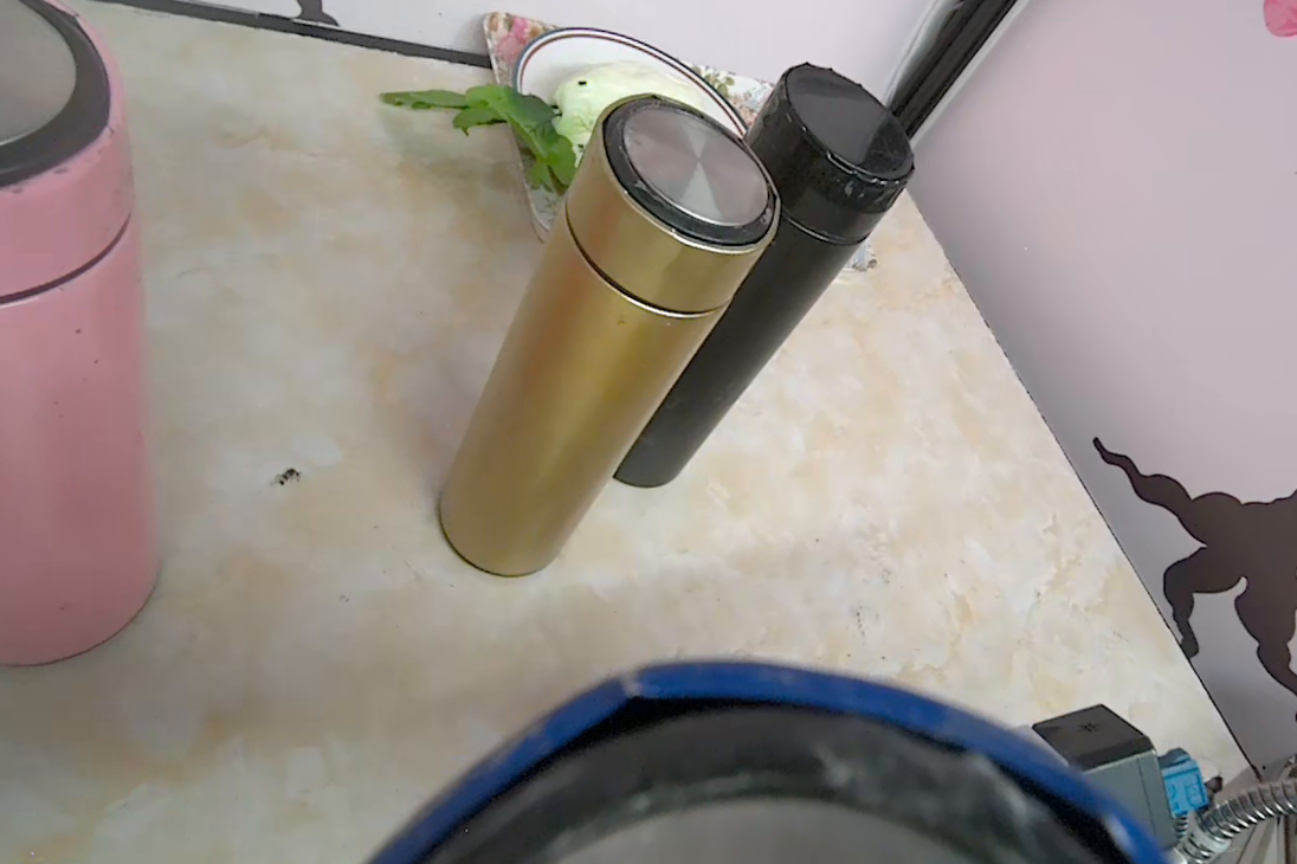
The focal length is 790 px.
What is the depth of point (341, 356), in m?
0.396
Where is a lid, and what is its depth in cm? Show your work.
Pixel: (833, 152)
Edge pixels: (759, 112), (897, 196)
Span in pixels = sqrt((897 - 759)^2 + (196 - 112)^2) = 162 px
Actual span ≈ 5.9 cm
Depth = focal length * actual span / span in pixels = 790 * 5.9 / 162 = 28.8 cm
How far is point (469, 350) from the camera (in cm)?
43.5
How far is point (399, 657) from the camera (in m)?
0.336
